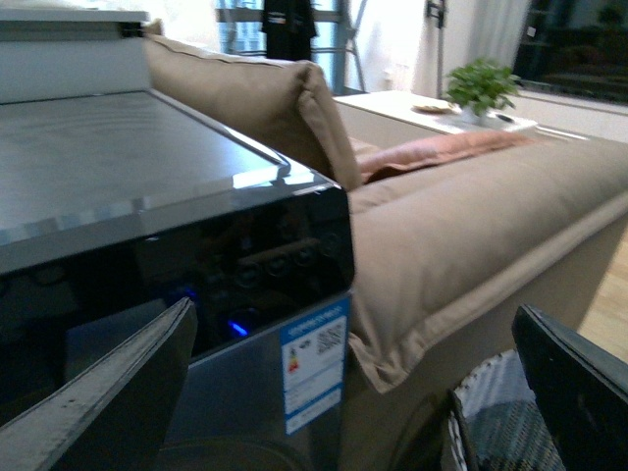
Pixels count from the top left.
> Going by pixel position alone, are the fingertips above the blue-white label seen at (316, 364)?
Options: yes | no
yes
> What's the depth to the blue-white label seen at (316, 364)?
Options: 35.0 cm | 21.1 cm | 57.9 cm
35.0 cm
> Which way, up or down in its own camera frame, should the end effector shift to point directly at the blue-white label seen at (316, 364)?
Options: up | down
down
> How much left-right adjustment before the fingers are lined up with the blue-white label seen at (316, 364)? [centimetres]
left 0.8 cm
